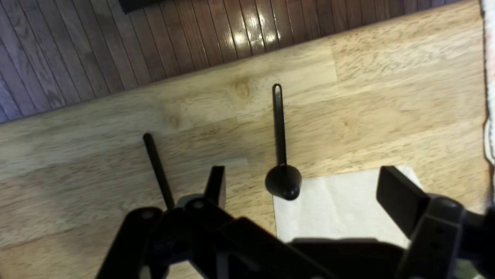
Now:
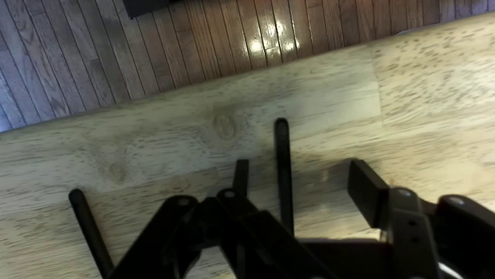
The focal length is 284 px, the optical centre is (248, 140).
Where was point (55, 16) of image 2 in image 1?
[48, 12]
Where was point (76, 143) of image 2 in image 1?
[148, 103]
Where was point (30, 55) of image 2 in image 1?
[25, 50]
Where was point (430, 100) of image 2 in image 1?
[366, 71]
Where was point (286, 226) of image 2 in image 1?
[281, 154]
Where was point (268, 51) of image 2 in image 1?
[252, 43]
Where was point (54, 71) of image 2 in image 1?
[49, 64]
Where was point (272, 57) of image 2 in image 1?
[257, 49]
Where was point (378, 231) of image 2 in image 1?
[339, 157]
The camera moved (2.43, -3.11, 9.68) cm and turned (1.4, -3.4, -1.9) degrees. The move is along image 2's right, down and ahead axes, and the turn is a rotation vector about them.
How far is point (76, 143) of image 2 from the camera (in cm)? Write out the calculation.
Match in image 1: (148, 103)
Lens distortion: small
Without the rotation = (148, 103) rotated by (-1.4, 3.4, 1.9) degrees = (168, 108)
Shift in x = 168 - 76 = 92 px
Pixels from centre = 168 - 248 = -80 px
Depth = (focal length * move right - pixels from centre * move ahead) / shift = (284 * 2.43 - (-80) * 9.68) / 92 = (690.12 - (-774.4)) / 92 = 1464.52 / 92 = 15.9 cm
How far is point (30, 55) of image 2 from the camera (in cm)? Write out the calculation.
Match in image 1: (25, 50)
Lens distortion: small
Without the rotation = (25, 50) rotated by (-1.4, 3.4, 1.9) degrees = (55, 55)
Shift in x = 55 - 30 = 25 px
Pixels from centre = 55 - 248 = -193 px
Depth = (focal length * move right - pixels from centre * move ahead) / shift = (284 * 2.43 - (-193) * 9.68) / 25 = (690.12 - (-1868.24)) / 25 = 2558.36 / 25 = 102.3 cm
